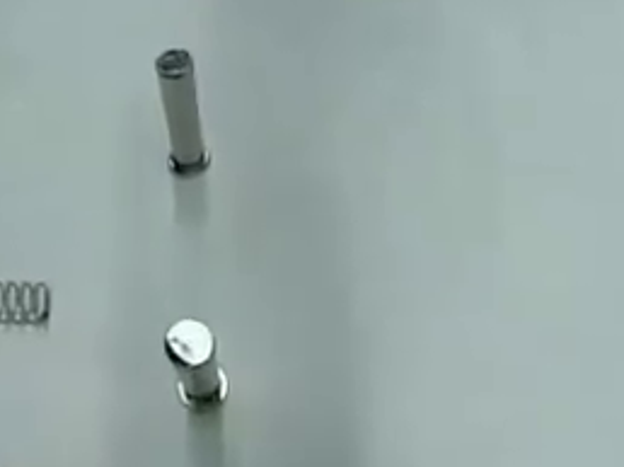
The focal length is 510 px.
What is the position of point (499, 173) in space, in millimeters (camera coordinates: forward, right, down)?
(227, 86, -32)

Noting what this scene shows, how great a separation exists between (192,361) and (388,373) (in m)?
0.087

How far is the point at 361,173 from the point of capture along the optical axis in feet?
0.699

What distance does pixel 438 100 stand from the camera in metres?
0.242

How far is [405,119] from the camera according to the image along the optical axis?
0.232 m

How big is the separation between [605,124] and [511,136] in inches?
3.21

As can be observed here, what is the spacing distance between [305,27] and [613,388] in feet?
0.721

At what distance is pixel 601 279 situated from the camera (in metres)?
0.212

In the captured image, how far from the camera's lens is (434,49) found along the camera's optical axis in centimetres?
26.1

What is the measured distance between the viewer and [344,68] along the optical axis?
24.2cm

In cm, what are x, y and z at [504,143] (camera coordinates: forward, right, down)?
(23.6, 9.3, -4.7)

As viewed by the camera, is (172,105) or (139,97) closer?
(172,105)

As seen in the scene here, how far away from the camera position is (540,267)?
207mm

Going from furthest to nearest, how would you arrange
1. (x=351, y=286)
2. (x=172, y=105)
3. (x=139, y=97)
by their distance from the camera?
1. (x=139, y=97)
2. (x=351, y=286)
3. (x=172, y=105)

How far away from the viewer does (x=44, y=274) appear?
0.173 metres

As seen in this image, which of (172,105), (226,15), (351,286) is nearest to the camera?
(172,105)

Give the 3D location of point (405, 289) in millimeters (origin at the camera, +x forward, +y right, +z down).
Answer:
(191, 35, 20)

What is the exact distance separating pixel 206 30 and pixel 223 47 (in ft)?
0.053

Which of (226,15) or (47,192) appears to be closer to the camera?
(47,192)

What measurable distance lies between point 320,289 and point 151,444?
8.1 cm

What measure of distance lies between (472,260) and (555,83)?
0.146 metres

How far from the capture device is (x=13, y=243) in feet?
0.583

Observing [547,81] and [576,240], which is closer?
[576,240]
